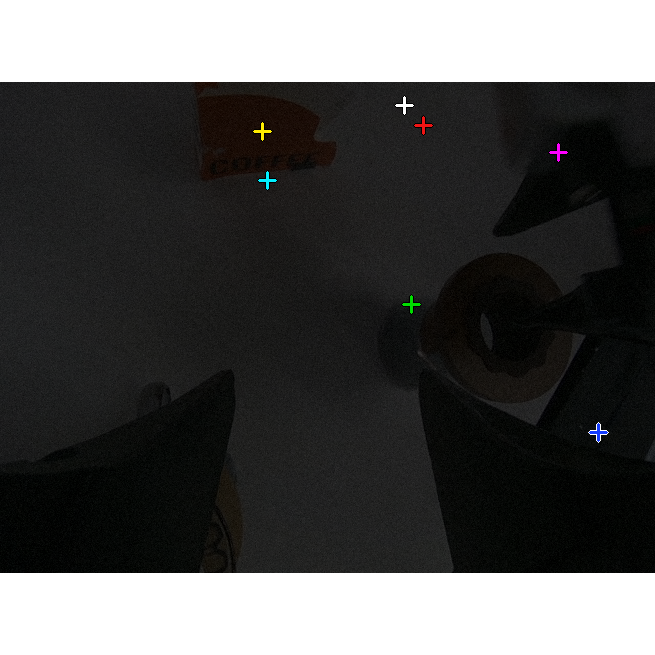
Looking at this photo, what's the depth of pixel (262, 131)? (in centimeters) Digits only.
30.5
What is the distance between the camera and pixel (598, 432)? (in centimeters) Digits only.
43.8
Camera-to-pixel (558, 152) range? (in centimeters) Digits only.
10.1
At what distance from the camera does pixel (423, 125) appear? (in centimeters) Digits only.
43.0
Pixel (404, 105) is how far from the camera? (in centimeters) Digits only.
42.7
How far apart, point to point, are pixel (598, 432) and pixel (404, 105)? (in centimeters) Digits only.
41.6
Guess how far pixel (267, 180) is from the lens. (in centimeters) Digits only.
37.9
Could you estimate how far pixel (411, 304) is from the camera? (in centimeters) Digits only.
40.0
